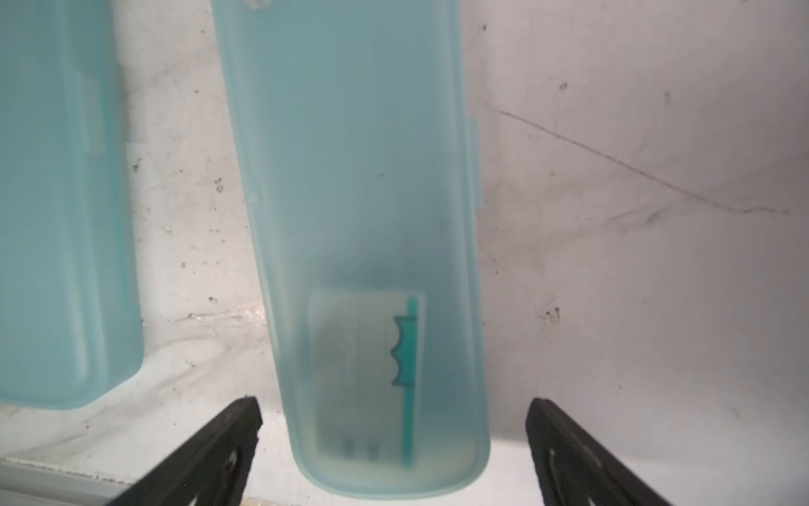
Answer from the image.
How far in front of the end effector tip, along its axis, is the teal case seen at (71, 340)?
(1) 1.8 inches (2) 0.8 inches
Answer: 2
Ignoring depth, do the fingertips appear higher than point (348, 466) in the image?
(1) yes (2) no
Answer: 1
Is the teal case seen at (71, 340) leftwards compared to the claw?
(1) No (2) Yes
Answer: 2
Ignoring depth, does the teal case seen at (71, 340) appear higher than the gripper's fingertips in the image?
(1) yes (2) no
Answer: 1
